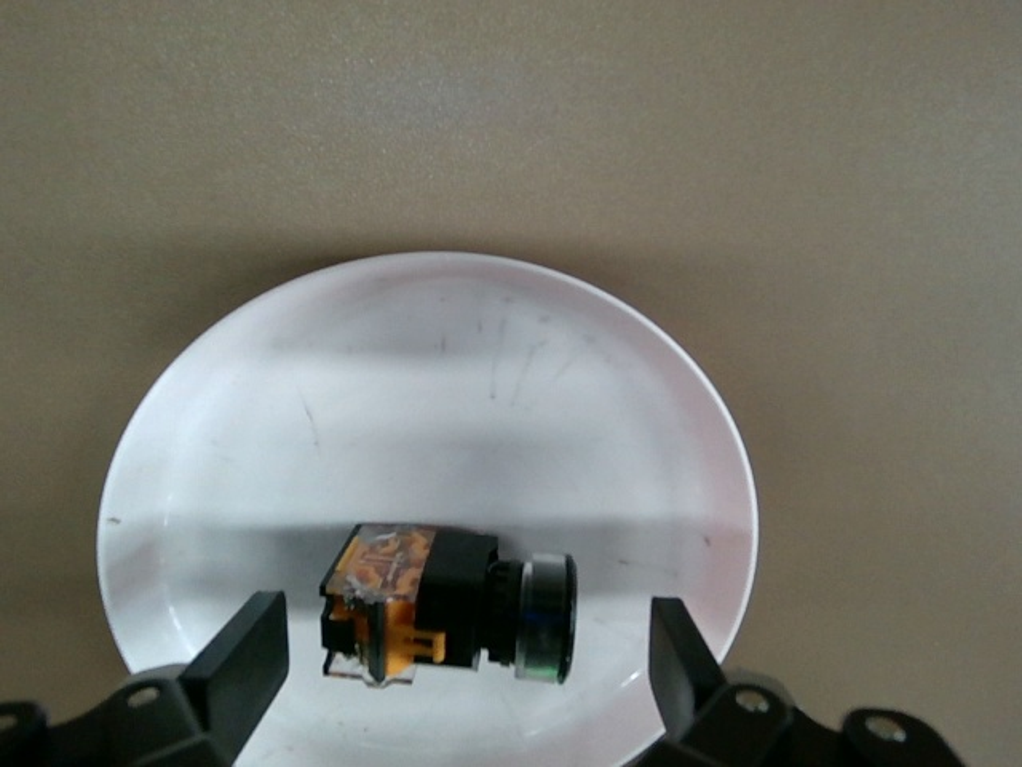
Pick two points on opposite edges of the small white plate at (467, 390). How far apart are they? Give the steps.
Actual size ≈ 17.8 cm
Opposite edges: (101, 509), (754, 509)
Size in pixels = 754 - 101 = 653 px
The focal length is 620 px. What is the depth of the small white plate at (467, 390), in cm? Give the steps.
Depth = focal length · actual size / size in pixels = 620 · 17.8 / 653 = 16.9 cm
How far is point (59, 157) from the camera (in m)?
0.15
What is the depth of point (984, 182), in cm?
17.8
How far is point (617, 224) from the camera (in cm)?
17.1
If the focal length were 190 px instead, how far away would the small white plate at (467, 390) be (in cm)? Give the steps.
Depth = focal length · actual size / size in pixels = 190 · 17.8 / 653 = 5.2 cm
